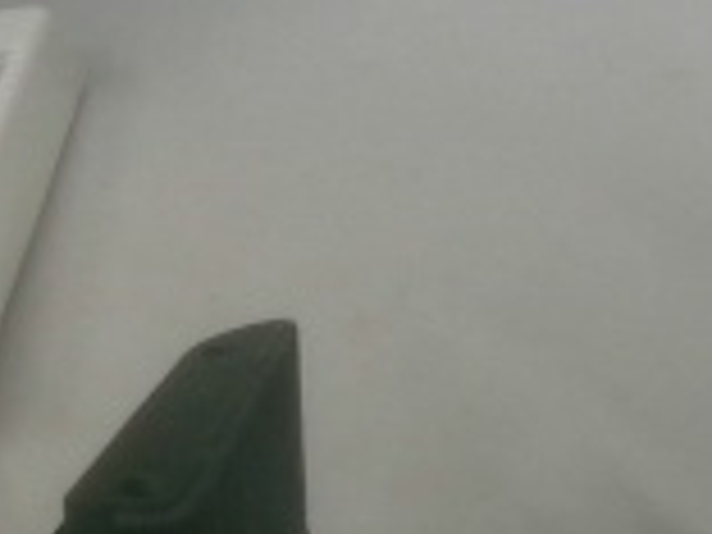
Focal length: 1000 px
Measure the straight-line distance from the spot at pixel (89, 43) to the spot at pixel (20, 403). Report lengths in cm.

9.2 centimeters

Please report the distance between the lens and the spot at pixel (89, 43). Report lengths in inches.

8.9 inches

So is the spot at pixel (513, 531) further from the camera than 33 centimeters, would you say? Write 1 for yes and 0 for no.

0

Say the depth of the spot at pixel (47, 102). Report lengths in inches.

7.8 inches

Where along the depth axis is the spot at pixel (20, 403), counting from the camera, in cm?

16.8 centimeters

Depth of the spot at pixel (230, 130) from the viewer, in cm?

20.0 centimeters

